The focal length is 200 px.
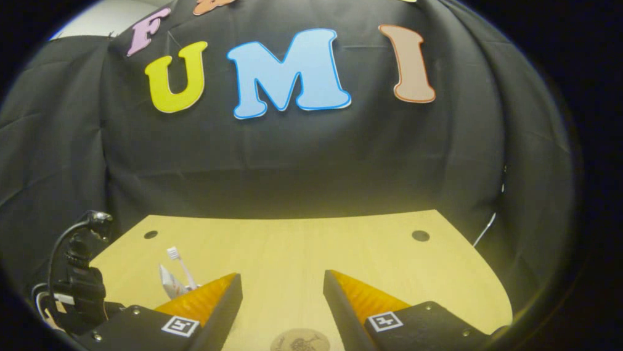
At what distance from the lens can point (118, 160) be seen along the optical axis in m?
0.596

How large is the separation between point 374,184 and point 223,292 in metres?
0.570

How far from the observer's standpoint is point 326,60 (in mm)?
486

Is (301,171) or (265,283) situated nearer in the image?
(265,283)

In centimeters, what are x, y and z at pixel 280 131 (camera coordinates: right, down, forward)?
(-9.1, -15.3, 58.5)

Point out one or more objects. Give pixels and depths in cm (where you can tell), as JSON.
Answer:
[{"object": "toothpaste", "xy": [169, 279]}, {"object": "coaster", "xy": [299, 346]}, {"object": "desk", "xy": [286, 258], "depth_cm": 43.3}]

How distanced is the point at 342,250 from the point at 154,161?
0.788 m

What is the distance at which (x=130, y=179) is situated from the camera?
2.010 feet

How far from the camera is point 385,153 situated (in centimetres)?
56.7

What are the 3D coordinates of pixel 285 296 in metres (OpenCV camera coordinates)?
(-0.041, 0.266, 0.315)

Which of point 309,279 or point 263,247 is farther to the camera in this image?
point 263,247

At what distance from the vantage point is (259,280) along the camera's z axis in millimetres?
356

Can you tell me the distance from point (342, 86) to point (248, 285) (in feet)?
2.020

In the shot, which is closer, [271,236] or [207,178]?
[271,236]

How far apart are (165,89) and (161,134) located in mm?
212

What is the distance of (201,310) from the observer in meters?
0.071

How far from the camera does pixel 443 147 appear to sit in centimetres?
53.7

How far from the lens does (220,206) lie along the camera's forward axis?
0.688 m
